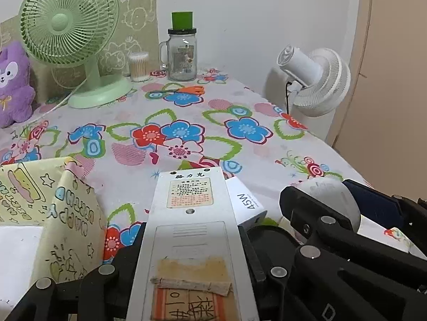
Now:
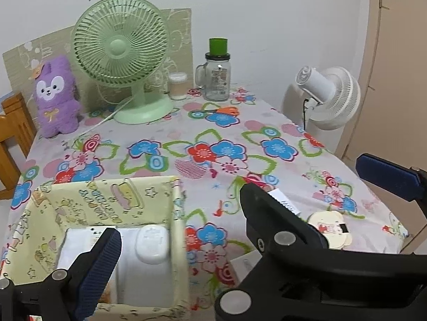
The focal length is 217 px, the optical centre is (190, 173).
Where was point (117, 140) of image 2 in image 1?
[63, 126]
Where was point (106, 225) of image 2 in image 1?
[19, 222]
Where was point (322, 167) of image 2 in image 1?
[303, 151]
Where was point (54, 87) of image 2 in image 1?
[8, 73]
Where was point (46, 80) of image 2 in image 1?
[1, 66]
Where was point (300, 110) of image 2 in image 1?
[282, 94]
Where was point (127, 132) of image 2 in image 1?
[75, 117]
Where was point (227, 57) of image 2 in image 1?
[193, 31]
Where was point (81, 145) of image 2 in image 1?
[28, 132]
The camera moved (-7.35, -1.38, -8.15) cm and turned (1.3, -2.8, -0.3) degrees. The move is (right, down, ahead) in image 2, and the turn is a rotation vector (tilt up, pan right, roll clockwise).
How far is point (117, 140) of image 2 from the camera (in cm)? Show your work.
Match in image 1: (63, 126)
Lens distortion: too large to triangulate
Estimated depth ≈ 48.4 cm
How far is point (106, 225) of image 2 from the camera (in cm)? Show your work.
Match in image 1: (19, 222)
Lens distortion: too large to triangulate
Estimated depth ≈ 28.1 cm
